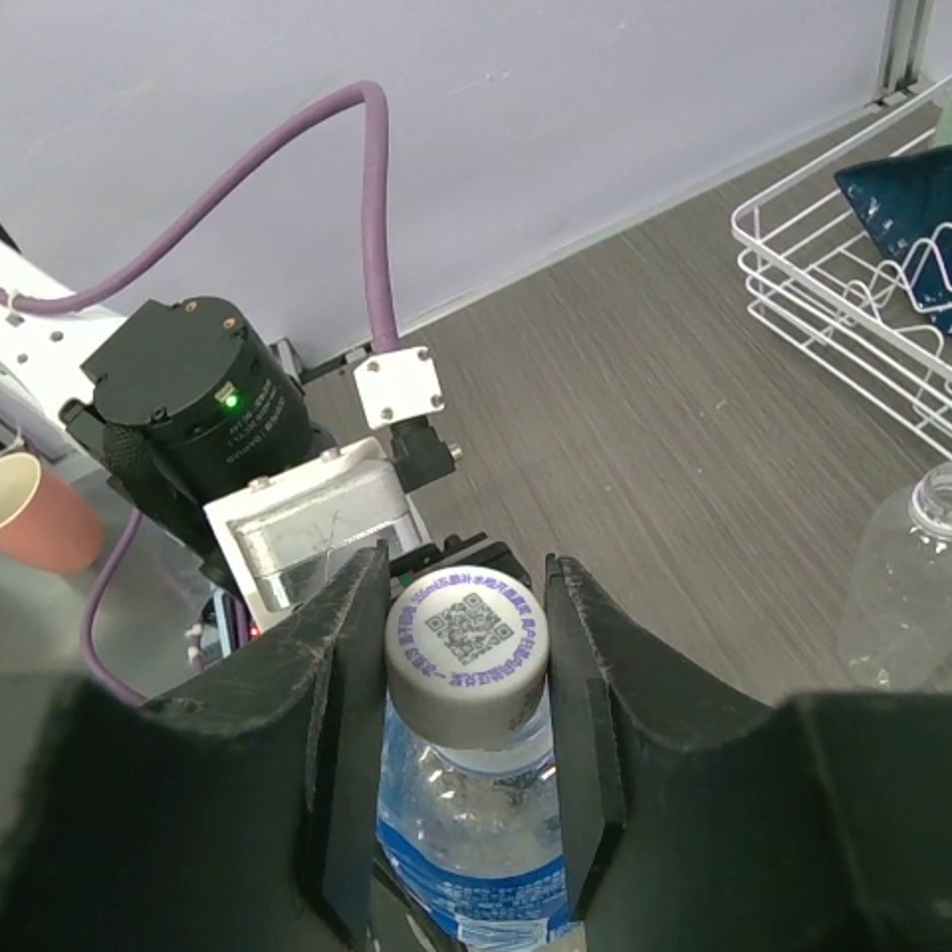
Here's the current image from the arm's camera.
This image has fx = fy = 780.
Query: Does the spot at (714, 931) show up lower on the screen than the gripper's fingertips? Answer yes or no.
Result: Yes.
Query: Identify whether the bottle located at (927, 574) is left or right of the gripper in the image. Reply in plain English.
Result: Measured against the claw, the bottle located at (927, 574) lies right.
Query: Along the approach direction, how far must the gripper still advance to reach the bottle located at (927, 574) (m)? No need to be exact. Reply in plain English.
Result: For the fingertips to be even with the bottle located at (927, 574), the arm must advance 0.12 m.
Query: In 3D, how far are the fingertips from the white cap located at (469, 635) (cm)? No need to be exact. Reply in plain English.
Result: The white cap located at (469, 635) sits 2 cm from the gripper's fingertips.
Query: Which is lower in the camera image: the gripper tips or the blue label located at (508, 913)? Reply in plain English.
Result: In the camera image, the blue label located at (508, 913) appears lower than the gripper tips.
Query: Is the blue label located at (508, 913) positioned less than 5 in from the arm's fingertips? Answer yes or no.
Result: yes
